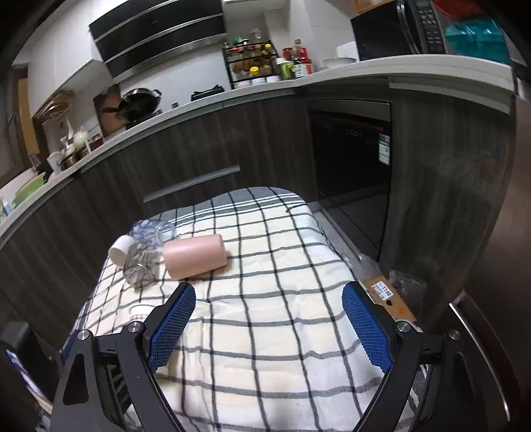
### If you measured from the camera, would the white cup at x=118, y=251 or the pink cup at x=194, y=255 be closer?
The pink cup

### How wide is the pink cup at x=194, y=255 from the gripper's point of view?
About 6.6 cm

